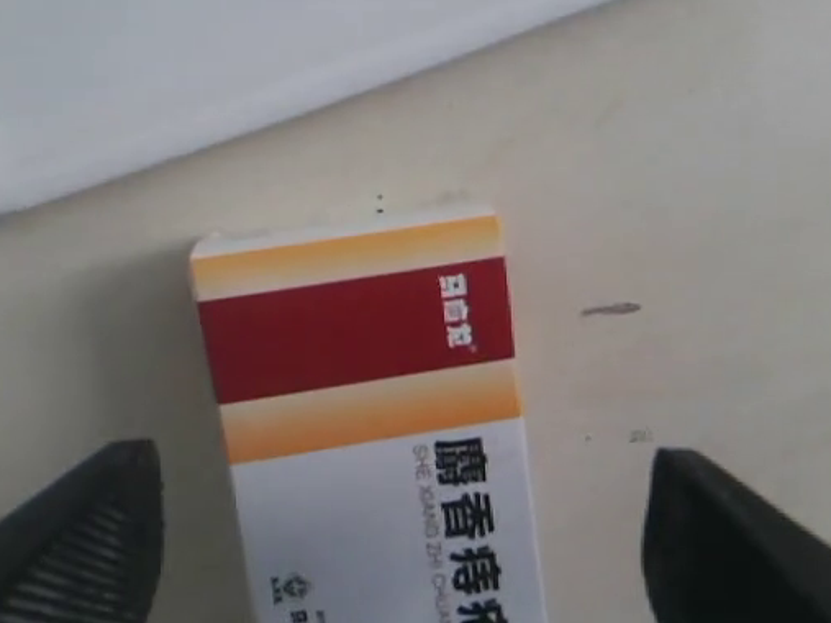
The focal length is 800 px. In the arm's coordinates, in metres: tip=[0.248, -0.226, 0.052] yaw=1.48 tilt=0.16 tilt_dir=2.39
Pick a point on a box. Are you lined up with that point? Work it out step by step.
Box: at (361, 345)
Where the gripper would land: (397, 413)
Offset right in the image ~ -0.007 m
Offset up in the image ~ 0.013 m
Image right, in the arm's axes = (cos(yaw), sin(yaw)) = (cos(1.48), sin(1.48)) = (0.091, 0.996)
Image up, in the arm's axes = (-sin(yaw), cos(yaw)) = (-0.996, 0.091)
Move = offset right * image right + offset up * image up = -0.007 * (0.091, 0.996) + 0.013 * (-0.996, 0.091) = (-0.014, -0.006) m
Goal = tip + move = (0.248, -0.226) + (-0.014, -0.006) = (0.234, -0.232) m
Distance to move = sqrt((-0.014)**2 + (-0.006)**2) = 0.015 m
Lined up (within 0.02 m)? 0.015 < 0.02, so yes
